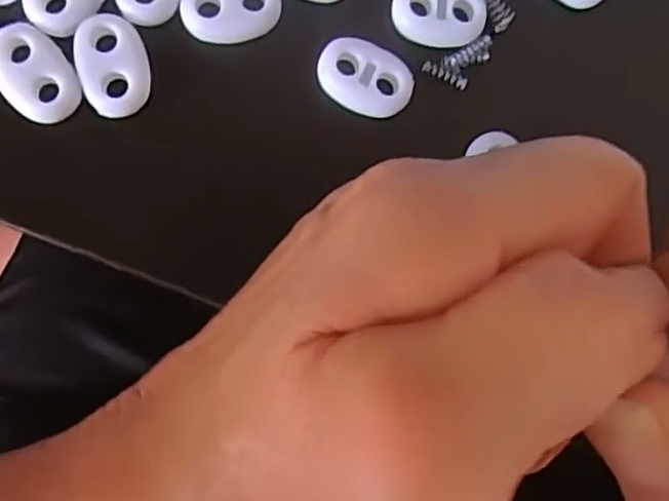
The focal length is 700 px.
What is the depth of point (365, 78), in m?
0.161
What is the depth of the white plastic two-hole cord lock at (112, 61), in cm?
15.6
